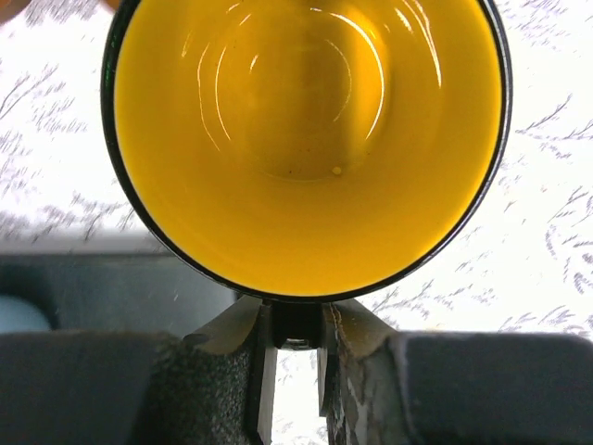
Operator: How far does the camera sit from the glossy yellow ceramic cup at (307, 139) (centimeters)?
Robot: Looks like 15.0cm.
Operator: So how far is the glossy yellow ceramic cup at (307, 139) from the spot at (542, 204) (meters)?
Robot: I'd say 0.204m.
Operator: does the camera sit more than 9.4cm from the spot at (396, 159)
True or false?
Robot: true
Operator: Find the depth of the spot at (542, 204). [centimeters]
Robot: I'd say 25.8cm.
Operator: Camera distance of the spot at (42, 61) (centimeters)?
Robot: Around 20.7cm.
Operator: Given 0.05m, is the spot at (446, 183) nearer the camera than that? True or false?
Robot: false
